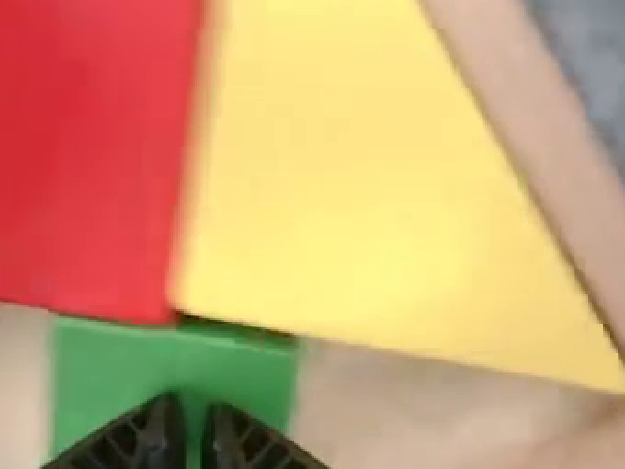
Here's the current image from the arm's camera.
[INFO] depth reading for the square wooden tray at pixel (x=576, y=192): 12cm.
[INFO] the yellow triangle at pixel (x=364, y=166) depth: 12cm.
[INFO] the green square at pixel (x=171, y=370) depth (from camera): 12cm.
[INFO] the spot at pixel (x=65, y=273) depth value: 11cm.
[INFO] the spot at pixel (x=454, y=212) camera depth: 12cm.
